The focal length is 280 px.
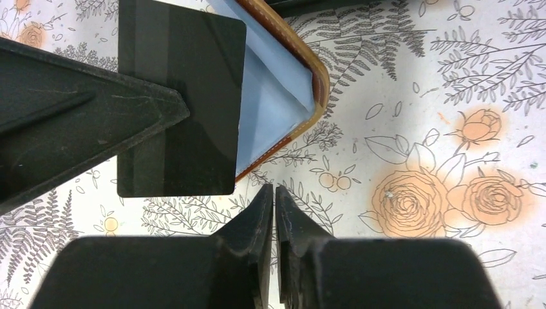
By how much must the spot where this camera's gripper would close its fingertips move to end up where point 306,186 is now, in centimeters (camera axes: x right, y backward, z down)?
(2.0, -2.5, 0.0)

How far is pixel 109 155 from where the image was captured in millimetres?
107

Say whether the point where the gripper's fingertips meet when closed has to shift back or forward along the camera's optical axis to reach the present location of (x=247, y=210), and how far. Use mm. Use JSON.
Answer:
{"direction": "back", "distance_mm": 45}

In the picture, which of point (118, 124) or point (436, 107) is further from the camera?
point (436, 107)

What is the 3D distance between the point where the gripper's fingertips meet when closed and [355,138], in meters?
0.060

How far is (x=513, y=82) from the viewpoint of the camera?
0.146 metres

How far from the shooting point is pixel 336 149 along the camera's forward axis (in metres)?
0.170

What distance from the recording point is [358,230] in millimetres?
165

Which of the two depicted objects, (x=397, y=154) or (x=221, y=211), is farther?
(x=221, y=211)

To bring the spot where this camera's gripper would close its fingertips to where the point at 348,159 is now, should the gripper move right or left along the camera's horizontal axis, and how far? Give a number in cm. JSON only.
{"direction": "right", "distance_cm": 4.4}

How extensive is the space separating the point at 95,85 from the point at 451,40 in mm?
178

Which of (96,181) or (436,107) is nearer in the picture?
(436,107)

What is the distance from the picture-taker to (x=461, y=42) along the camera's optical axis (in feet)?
0.503

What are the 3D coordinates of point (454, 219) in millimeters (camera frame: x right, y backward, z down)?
(98, -152, 34)

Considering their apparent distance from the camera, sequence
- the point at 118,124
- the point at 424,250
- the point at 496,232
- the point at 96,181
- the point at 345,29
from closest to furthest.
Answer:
the point at 424,250 → the point at 118,124 → the point at 496,232 → the point at 345,29 → the point at 96,181

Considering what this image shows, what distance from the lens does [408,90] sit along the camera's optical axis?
0.160 meters

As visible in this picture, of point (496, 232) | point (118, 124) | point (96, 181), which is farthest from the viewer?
point (96, 181)

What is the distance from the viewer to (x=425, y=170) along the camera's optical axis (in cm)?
15.6

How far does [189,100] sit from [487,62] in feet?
0.517

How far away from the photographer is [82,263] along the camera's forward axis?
3.2cm

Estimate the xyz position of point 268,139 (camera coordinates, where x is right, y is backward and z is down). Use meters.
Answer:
(-0.004, -0.172, -0.011)

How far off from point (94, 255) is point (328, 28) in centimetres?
17.7

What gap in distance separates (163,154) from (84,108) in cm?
3.5

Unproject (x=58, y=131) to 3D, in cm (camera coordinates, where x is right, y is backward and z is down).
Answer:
(-7.9, -10.0, -1.0)

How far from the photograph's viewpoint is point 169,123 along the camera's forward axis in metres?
0.118

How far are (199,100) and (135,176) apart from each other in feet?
0.144

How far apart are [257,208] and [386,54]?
0.402 ft
